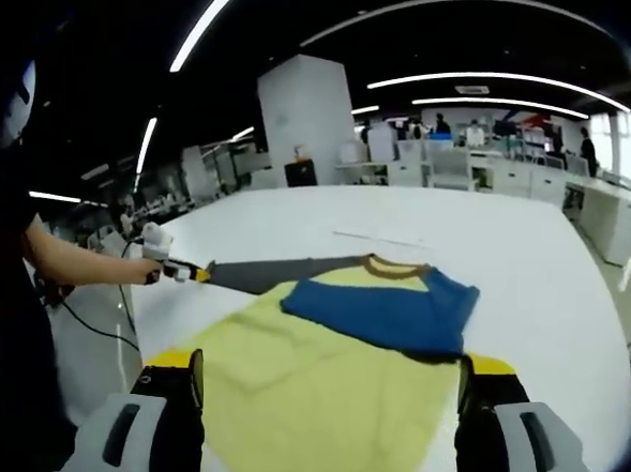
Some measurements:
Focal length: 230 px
distance from camera to point (479,163): 1725 millimeters
point (446,228) range from camera: 541 millimeters
point (300,170) distance from lens: 2922 millimeters
farther from viewpoint point (367,138) vs point (225,329): Point (367,138)
depth of point (449,278): 350 millimeters
lens-to-point (257,318) distance: 348 millimeters
